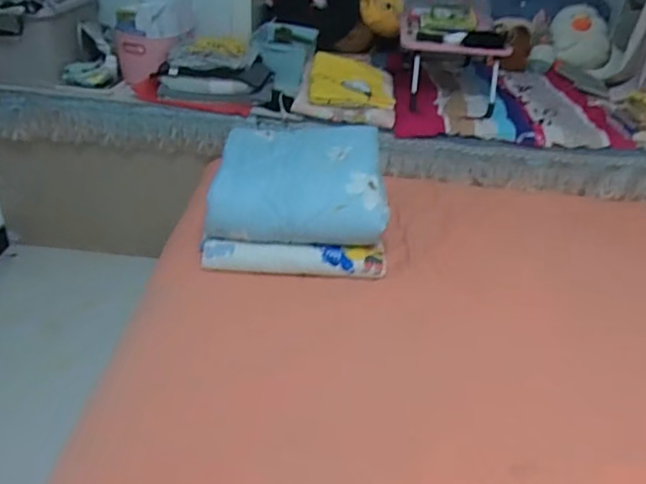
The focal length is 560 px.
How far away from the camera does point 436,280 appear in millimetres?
1607

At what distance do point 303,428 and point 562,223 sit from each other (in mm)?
1163

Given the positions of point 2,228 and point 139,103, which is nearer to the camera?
point 139,103

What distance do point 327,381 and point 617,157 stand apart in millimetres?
1349

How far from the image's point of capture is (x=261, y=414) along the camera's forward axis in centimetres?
136.0

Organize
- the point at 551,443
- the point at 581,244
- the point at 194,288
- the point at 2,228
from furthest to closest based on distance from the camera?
the point at 2,228, the point at 581,244, the point at 551,443, the point at 194,288

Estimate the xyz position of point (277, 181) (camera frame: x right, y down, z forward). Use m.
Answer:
(-0.119, -0.158, 1.448)

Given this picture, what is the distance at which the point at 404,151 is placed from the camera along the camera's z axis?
1.995 m

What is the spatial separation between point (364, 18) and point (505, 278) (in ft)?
4.771

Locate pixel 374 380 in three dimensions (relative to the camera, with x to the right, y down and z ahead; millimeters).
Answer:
(141, 377, 1518)

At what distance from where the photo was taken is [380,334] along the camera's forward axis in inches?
60.40

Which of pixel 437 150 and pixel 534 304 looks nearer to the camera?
pixel 534 304

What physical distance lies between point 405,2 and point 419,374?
70.62 inches

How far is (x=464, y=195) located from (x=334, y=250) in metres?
0.737

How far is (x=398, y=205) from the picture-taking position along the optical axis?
1811 mm

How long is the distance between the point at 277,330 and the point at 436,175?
3.142 feet

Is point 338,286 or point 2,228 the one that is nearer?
point 338,286

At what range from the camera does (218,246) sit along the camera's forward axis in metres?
1.434

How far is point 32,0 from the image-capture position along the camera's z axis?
5.648 ft

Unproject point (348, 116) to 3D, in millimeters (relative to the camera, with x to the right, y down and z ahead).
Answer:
(90, -440, 1948)

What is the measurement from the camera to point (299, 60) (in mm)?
2132

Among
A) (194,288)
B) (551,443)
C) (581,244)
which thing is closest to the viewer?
(194,288)

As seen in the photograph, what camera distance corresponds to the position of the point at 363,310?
150.3 centimetres
